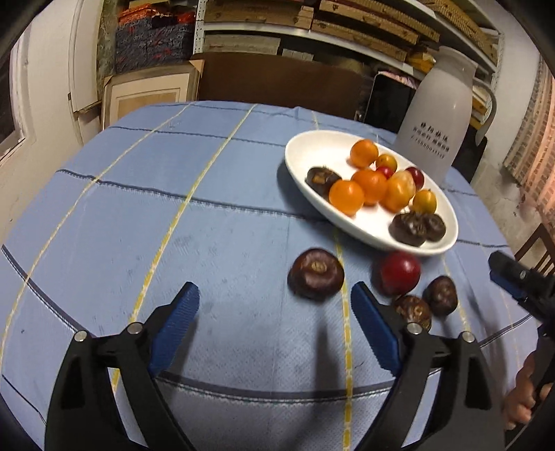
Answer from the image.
camera proximity the dark chestnut at (315, 273) vs the spot at (342, 227): The dark chestnut at (315, 273).
direct distance the spot at (94, 231)–the dark chestnut at (315, 273): 22 cm.
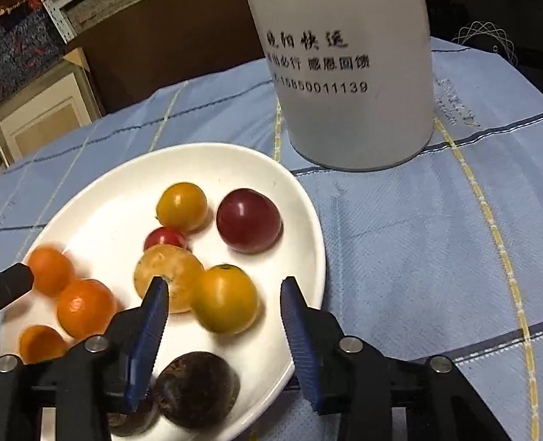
camera proximity the dark brown fruit at (197, 389) vs the yellow fruit at (224, 300): The dark brown fruit.
direct distance the dark brown fruit at (197, 389)–the jug at (331, 11): 21 cm.
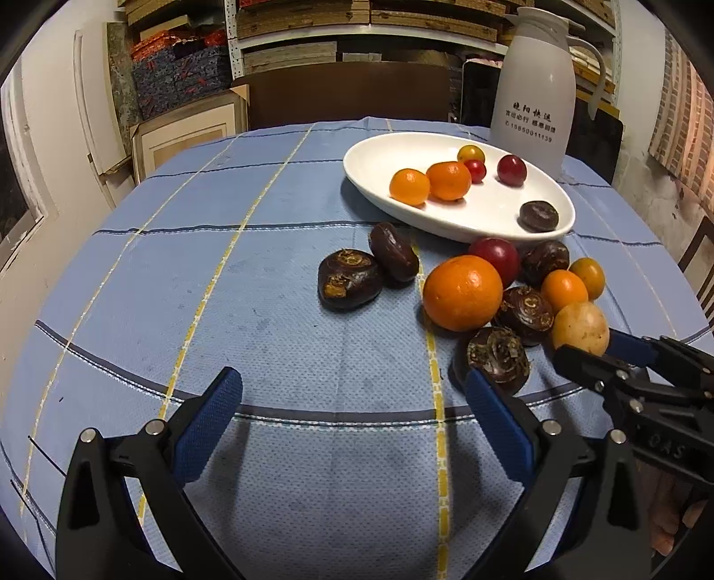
camera proximity the spot at (465, 499) vs the red plum at (495, 255): The spot at (465, 499).
direct distance the spot at (465, 499)–the white thermos jug at (531, 98): 46 cm.
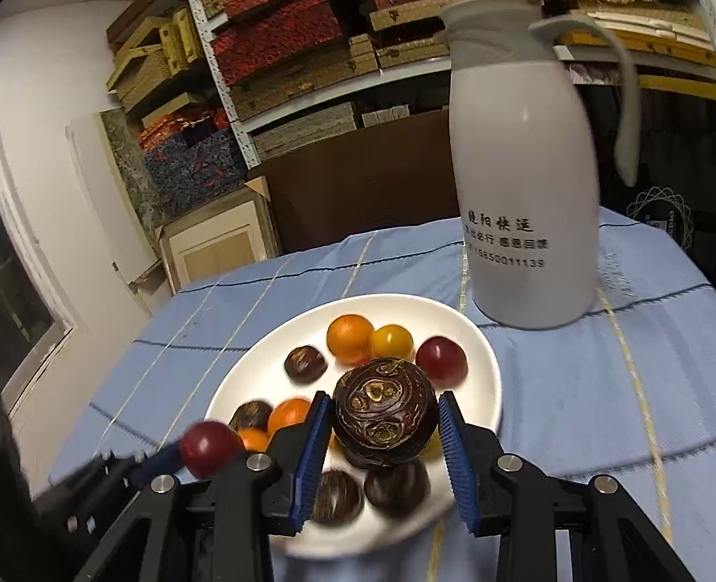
camera proximity the spot at (519, 380) vs the plate at (453, 327): The spot at (519, 380).
direct distance the plate at (453, 327)–the spot at (436, 385): 6 cm.
